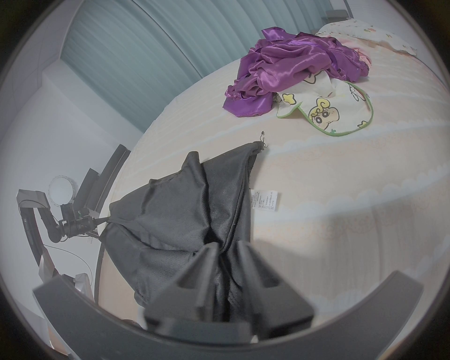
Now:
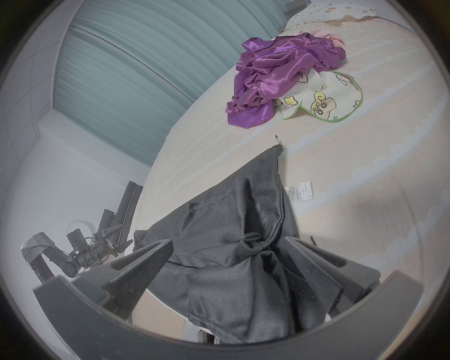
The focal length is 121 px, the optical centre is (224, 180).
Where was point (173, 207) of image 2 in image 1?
[148, 180]
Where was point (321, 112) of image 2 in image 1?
[320, 121]
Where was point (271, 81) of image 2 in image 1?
[271, 72]
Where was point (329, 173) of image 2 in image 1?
[304, 189]
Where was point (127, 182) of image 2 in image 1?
[117, 145]
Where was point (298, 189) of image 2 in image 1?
[262, 197]
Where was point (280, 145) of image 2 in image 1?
[261, 142]
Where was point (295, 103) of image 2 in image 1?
[293, 102]
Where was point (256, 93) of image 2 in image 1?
[255, 81]
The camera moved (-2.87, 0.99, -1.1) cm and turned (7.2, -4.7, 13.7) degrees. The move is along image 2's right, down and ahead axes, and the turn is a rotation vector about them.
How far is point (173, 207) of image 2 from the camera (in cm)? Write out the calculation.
Match in image 1: (148, 180)
Lens distortion: too large to triangulate
Estimated depth ≈ 32.1 cm
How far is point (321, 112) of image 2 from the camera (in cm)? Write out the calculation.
Match in image 1: (320, 121)
Lens distortion: too large to triangulate
Estimated depth ≈ 13.4 cm
